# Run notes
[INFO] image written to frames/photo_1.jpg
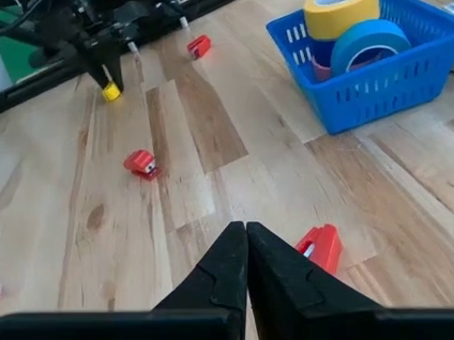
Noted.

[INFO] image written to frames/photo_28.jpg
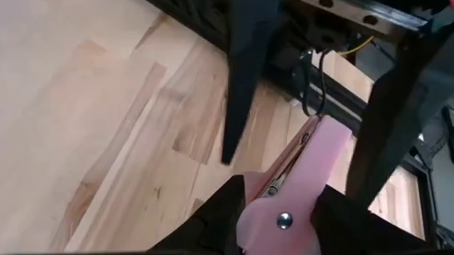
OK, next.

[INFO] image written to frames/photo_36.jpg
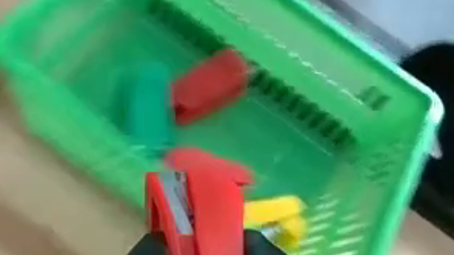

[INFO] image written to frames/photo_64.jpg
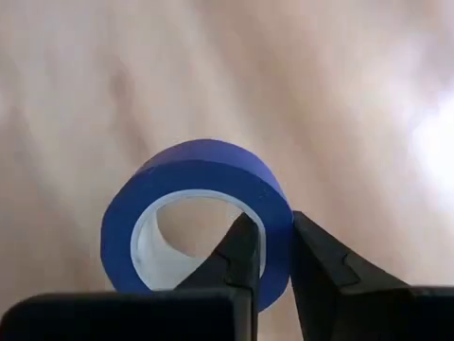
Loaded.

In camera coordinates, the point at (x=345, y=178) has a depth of 15 cm.
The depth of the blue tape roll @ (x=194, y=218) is 15 cm.
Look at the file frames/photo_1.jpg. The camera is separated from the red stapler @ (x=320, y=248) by 20 cm.
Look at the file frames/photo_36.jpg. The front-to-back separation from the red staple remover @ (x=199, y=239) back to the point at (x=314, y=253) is 11 cm.
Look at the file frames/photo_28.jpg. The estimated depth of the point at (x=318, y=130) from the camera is 9 cm.
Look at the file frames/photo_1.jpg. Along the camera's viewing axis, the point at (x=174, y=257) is 25 cm out.
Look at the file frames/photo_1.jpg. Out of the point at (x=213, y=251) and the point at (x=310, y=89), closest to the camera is the point at (x=213, y=251).
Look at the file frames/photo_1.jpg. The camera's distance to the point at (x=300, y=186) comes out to 26 cm.
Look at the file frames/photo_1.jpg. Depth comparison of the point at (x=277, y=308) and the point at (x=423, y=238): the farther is the point at (x=423, y=238).
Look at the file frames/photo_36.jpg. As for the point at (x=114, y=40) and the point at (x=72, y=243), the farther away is the point at (x=114, y=40).
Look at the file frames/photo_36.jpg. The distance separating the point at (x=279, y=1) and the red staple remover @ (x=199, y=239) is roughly 15 cm.
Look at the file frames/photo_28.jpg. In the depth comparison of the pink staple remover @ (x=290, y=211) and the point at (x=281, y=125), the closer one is the pink staple remover @ (x=290, y=211).
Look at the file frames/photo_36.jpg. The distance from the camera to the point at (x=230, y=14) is 24 cm.
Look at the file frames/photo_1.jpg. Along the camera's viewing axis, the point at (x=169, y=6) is 65 cm out.
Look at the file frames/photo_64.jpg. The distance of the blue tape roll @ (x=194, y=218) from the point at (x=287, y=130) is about 6 cm.
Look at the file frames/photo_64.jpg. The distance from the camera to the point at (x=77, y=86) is 14 cm.
